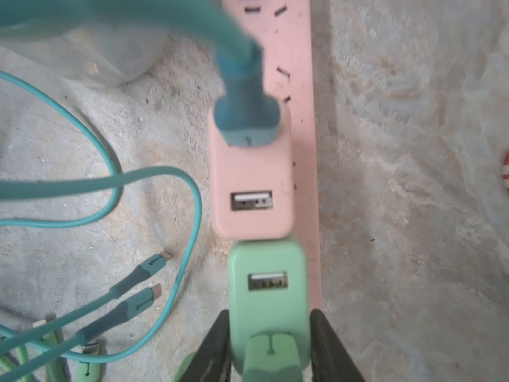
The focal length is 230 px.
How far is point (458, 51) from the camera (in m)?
0.157
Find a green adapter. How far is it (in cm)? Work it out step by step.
Position in the image: (268, 283)
Endpoints: (229, 311), (308, 308)
Size in the image = √((308 − 229)² + (311 − 308)²) = 79 px
Physical size ≈ 2.5 cm
Distance from the camera = focal length × physical size ÷ size in the image = 230 × 2.5 ÷ 79 = 7.3 cm
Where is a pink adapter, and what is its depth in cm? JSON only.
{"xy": [251, 182], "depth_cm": 7.1}
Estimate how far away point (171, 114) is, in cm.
14.6
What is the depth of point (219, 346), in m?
0.073
